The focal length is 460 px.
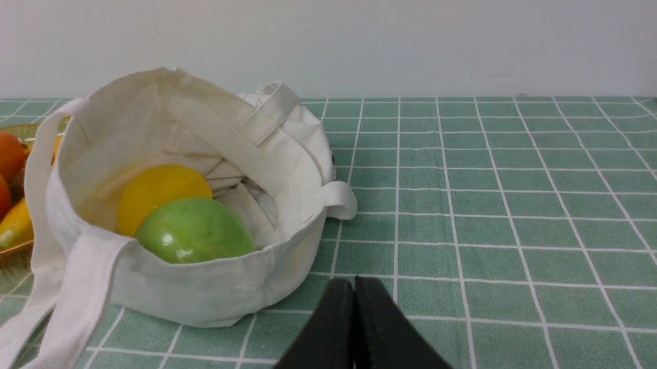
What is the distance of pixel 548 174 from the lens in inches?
17.84

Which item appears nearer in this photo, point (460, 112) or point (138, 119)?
point (138, 119)

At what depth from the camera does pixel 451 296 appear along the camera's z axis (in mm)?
327

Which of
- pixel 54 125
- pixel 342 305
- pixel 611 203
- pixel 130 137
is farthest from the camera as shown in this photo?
pixel 611 203

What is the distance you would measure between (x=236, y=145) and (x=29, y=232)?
0.18 meters

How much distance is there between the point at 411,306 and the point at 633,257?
177 millimetres

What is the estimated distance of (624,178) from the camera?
1.448 feet

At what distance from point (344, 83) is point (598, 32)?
1.019ft

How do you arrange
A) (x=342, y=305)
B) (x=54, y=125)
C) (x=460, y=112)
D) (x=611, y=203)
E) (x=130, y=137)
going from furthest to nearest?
1. (x=460, y=112)
2. (x=611, y=203)
3. (x=130, y=137)
4. (x=54, y=125)
5. (x=342, y=305)

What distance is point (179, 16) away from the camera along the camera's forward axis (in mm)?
593

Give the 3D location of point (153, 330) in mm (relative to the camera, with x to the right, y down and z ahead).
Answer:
(-125, 93, 315)

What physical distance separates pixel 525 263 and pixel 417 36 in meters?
0.34

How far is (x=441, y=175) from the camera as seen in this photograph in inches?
18.17

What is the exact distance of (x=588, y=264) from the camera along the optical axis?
0.35 metres

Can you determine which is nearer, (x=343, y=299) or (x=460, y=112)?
(x=343, y=299)

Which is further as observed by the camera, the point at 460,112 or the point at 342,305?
the point at 460,112

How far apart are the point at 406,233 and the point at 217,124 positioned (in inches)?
7.29

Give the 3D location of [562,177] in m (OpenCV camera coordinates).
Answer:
(0.214, -0.015, 0.447)

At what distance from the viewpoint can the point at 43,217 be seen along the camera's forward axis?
1.045 feet

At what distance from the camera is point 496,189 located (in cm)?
43.5

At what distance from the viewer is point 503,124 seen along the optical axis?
0.55 m

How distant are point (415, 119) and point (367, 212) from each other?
0.20 m

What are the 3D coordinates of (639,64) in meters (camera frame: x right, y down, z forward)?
(0.366, -0.156, 0.568)
